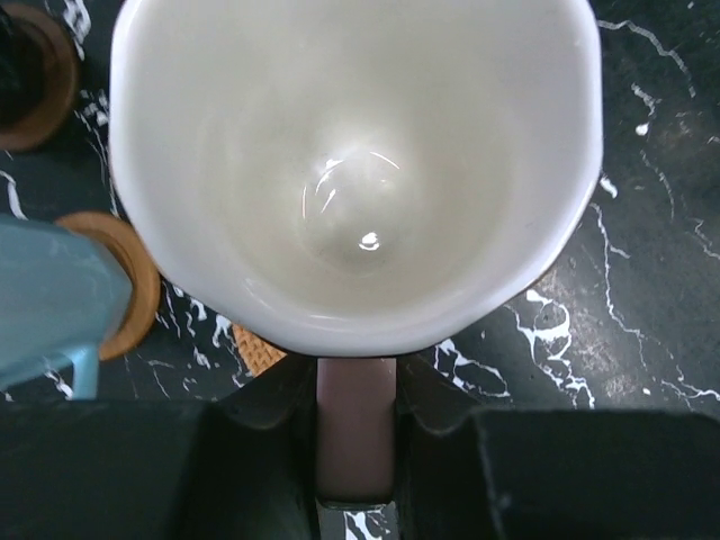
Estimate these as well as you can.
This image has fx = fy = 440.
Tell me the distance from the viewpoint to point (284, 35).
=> 9.0 cm.
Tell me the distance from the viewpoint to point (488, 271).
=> 8.1 cm.
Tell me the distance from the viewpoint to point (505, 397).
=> 23.2 cm.
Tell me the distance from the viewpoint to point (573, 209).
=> 7.3 cm.
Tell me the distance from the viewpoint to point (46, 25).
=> 26.5 cm.
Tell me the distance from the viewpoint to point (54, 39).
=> 26.3 cm.
